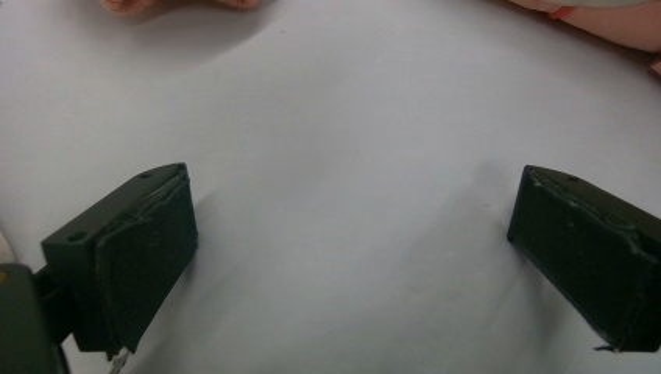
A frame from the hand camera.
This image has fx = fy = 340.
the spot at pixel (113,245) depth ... 57 millimeters.
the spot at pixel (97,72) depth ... 120 millimeters.
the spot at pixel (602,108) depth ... 120 millimeters.
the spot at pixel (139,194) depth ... 69 millimeters.
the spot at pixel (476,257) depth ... 97 millimeters.
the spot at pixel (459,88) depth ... 122 millimeters.
